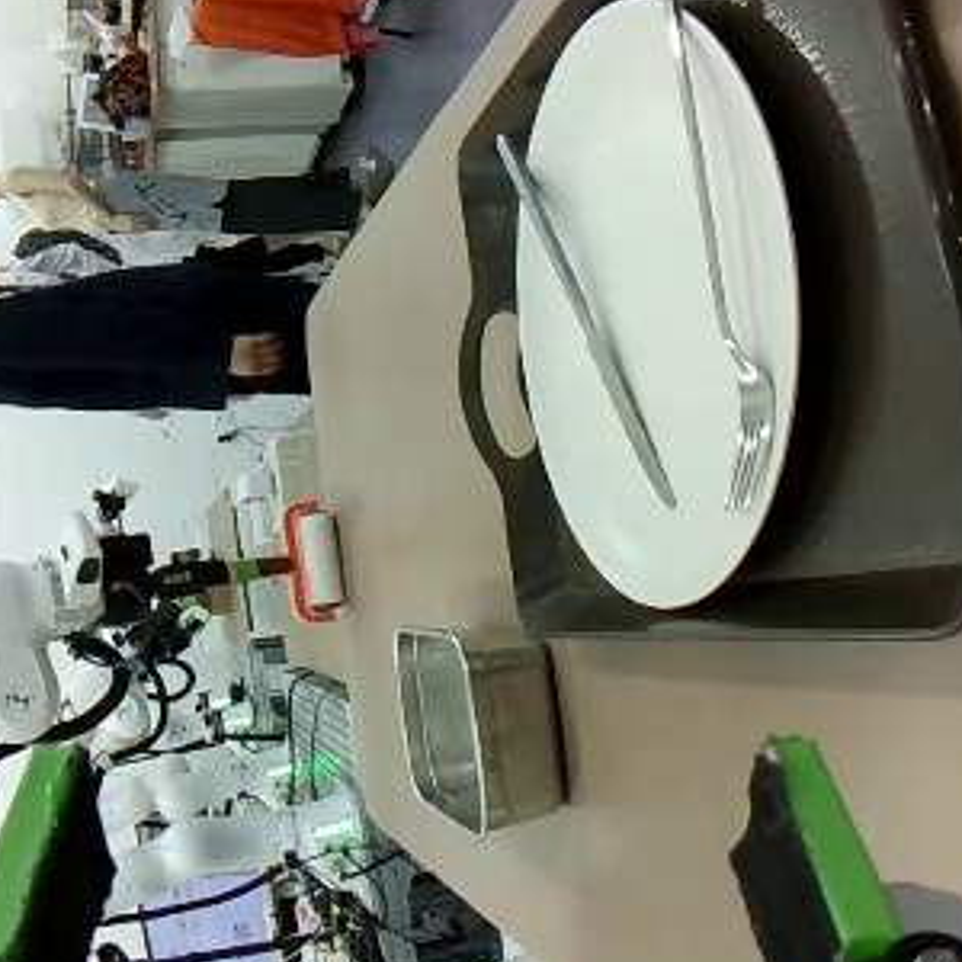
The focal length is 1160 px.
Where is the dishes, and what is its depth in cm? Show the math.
Location: (652, 299)
Edge pixels: (657, 1), (657, 604)
Apparent size = 604 - 1 = 603 px
Real size ~ 25.4 cm
Depth = focal length * real size / apparent size = 1160 * 25.4 / 603 = 48.9 cm
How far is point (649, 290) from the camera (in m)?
0.496
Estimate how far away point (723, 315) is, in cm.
42.4
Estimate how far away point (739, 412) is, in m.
0.433
